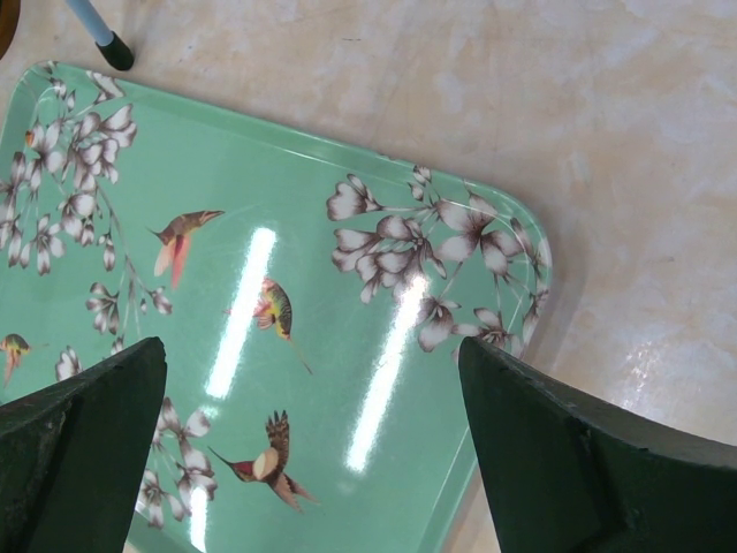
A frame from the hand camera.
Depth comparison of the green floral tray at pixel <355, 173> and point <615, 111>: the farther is the green floral tray at pixel <355, 173>.
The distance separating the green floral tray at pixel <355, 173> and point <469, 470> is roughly 179 millimeters.
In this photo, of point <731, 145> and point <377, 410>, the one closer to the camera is point <731, 145>.
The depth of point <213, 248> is 334 millimeters.
